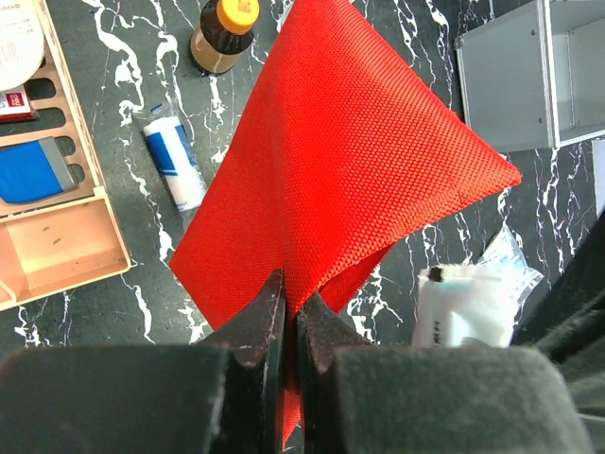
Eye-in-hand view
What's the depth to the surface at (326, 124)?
approx. 129 millimeters
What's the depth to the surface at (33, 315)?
approx. 313 millimeters
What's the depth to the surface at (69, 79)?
approx. 305 millimeters
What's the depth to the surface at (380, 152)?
approx. 118 millimeters
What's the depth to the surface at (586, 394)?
approx. 119 millimeters
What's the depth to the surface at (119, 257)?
approx. 330 millimeters
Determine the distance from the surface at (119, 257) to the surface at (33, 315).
approx. 84 millimeters
